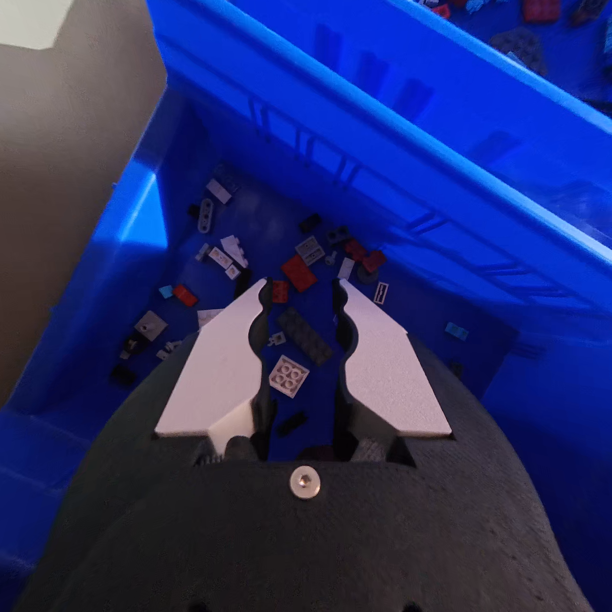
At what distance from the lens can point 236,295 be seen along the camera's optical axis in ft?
0.62

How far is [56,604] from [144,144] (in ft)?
0.55

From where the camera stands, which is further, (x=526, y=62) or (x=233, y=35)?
(x=526, y=62)

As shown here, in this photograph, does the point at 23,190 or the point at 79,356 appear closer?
the point at 79,356

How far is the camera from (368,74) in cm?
12.1

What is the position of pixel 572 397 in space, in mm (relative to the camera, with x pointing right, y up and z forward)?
(158, -54, 153)

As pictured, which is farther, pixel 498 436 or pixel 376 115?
pixel 376 115

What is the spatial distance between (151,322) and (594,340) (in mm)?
287

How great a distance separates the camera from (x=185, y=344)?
0.288 ft

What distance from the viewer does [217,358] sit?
0.271ft

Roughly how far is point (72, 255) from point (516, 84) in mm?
264

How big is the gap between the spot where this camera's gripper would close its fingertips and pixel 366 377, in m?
0.09

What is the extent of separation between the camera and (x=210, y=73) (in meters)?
0.11

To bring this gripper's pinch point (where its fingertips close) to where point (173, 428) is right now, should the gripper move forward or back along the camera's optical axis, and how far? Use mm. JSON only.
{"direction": "back", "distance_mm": 90}

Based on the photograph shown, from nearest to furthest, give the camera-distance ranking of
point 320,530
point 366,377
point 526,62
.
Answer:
1. point 320,530
2. point 366,377
3. point 526,62

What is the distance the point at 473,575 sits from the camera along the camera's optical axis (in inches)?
1.59

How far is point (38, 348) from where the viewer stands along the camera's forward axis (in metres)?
0.14

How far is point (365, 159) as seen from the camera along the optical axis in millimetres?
109

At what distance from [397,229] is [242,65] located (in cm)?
10.5

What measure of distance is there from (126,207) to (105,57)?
0.435 feet

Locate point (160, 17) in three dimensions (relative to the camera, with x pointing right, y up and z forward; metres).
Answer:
(-0.054, 0.108, 0.096)

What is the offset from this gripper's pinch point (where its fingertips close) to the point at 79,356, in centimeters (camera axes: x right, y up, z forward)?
(-13.3, -4.5, 0.0)

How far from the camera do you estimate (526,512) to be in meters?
0.05

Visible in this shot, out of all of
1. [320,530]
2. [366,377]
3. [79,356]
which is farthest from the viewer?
[79,356]

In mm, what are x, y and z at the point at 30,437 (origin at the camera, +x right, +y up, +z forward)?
(-147, -70, 137)

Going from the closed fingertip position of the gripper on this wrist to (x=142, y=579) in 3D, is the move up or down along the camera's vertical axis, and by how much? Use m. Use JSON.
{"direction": "down", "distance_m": 0.056}

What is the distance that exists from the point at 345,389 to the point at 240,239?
148 millimetres
